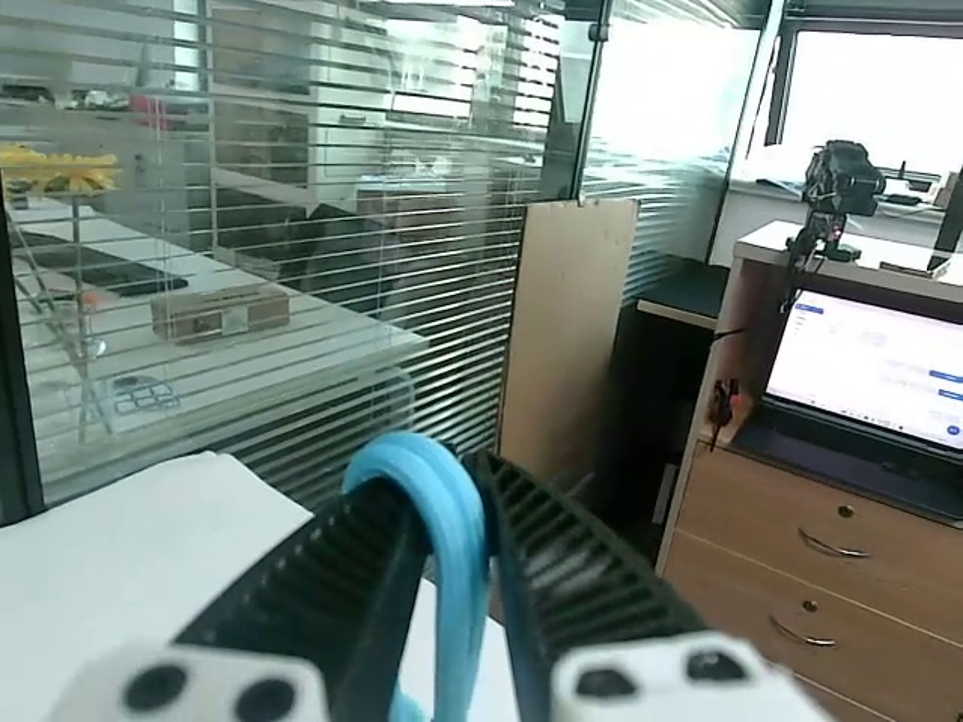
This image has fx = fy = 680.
If the photo were mistakenly rotated 180 degrees and then flipped top-to-bottom, which side of centre would the laptop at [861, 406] be on, left or right?
(a) right
(b) left

b

Would the centre of the photo get closer to the laptop if the laptop were nudged slightly leftward?
(a) yes
(b) no

a

